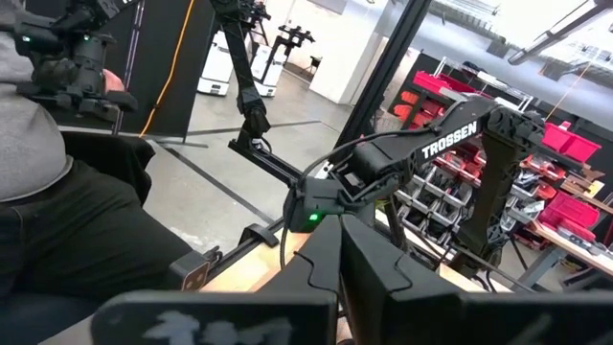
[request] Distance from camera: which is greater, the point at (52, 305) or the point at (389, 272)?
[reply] The point at (52, 305).
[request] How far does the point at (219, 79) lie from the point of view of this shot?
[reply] 139.5 inches.
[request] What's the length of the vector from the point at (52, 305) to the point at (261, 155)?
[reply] 20.4 inches.
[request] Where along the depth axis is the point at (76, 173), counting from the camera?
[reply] 26.1 inches.
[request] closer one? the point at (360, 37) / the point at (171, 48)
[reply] The point at (171, 48).
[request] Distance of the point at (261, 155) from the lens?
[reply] 30.7 inches.
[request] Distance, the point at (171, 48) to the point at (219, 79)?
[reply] 61.6 inches.
